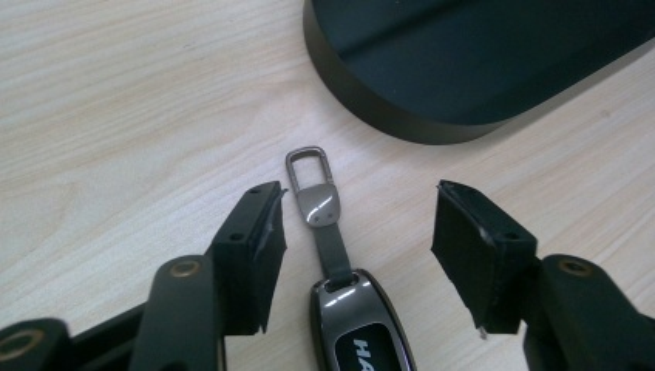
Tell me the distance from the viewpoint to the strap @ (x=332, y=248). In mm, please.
159
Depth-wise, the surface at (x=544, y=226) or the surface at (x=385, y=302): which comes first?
surface at (x=385, y=302)
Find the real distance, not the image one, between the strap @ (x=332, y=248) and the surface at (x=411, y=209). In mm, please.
50
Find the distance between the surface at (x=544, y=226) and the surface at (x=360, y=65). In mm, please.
140
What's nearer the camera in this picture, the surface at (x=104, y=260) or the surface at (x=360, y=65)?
surface at (x=104, y=260)
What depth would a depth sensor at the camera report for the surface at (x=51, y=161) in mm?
157
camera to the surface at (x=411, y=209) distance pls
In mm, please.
180
